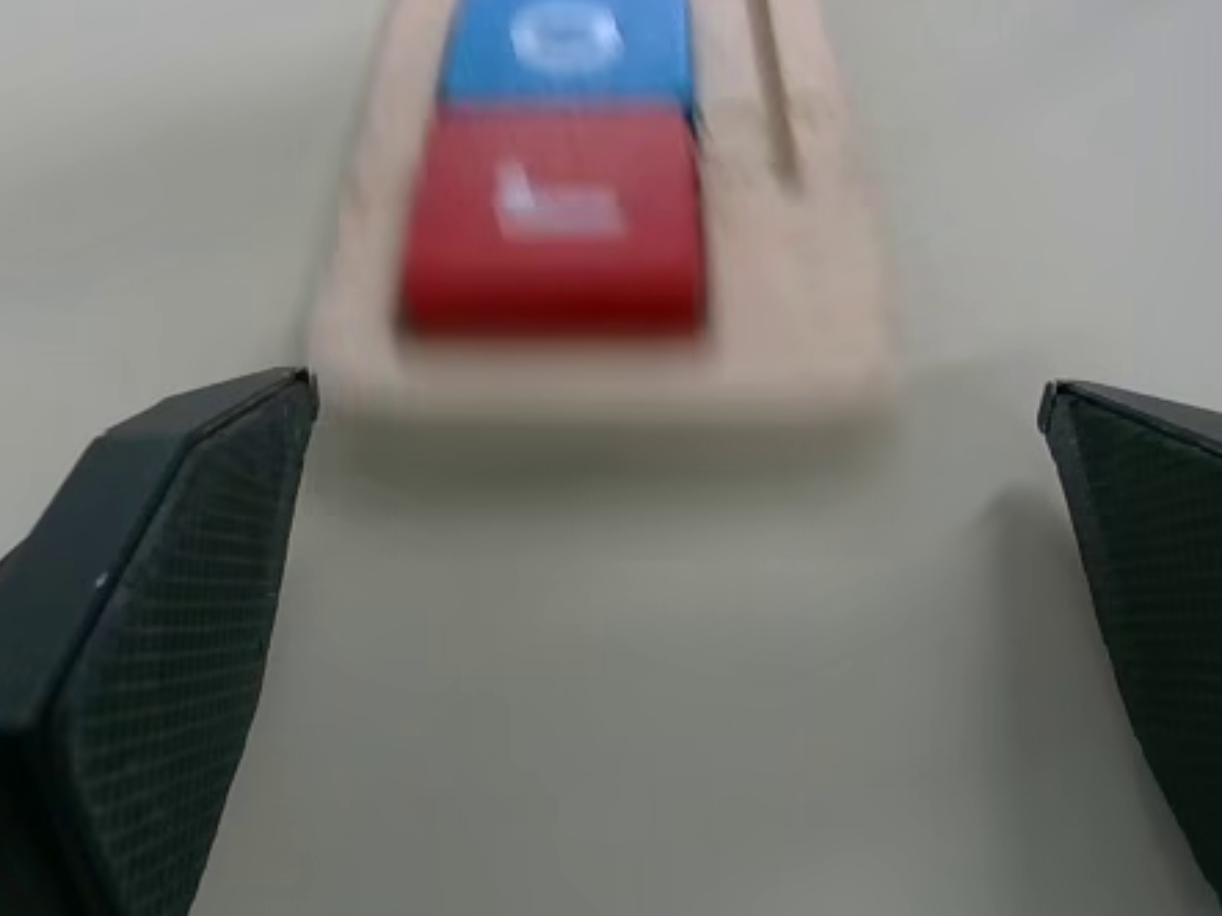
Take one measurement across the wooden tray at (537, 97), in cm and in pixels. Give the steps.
Real size ≈ 5.7 cm
Edge pixels: (367, 90), (844, 112)
Apparent size = √((844 − 367)² + (112 − 90)²) = 478 px
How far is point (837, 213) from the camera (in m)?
0.111
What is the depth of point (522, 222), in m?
0.105
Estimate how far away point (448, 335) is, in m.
0.104
